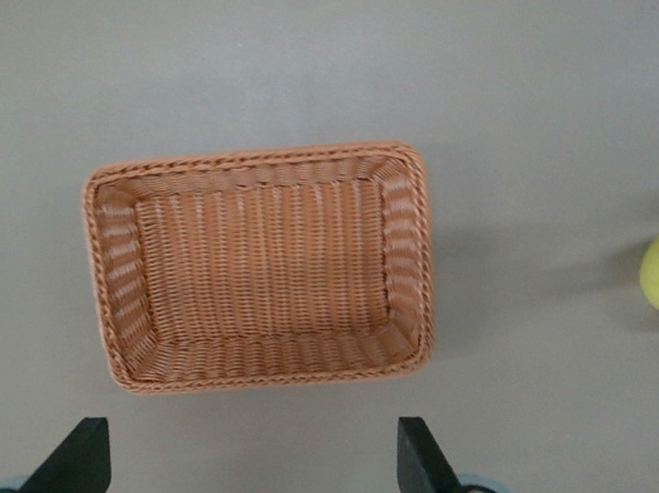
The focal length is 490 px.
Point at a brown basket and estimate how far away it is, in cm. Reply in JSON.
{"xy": [274, 266], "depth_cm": 55.0}
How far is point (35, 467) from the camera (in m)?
0.587
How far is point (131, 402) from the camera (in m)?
0.576
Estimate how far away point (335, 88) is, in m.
0.524
